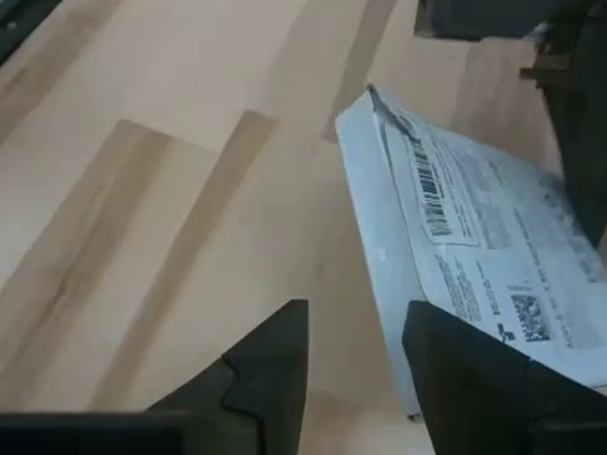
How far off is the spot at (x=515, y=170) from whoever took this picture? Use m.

about 0.167m

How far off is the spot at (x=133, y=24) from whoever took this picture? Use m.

about 0.217m

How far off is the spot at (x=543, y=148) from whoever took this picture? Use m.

about 0.225m

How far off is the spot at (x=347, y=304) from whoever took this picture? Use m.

about 0.173m

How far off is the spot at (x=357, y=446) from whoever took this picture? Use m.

about 0.151m

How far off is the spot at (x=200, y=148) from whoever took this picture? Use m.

about 0.193m

